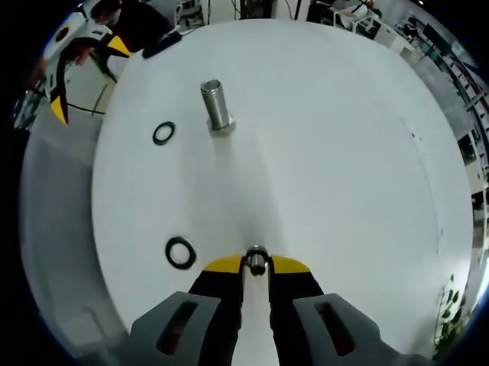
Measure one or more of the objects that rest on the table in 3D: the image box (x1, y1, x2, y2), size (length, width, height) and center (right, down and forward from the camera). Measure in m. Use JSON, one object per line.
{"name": "silver metal bolt", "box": [200, 79, 235, 136], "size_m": [0.026, 0.020, 0.065], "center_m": [-0.026, -0.070, 0.148]}

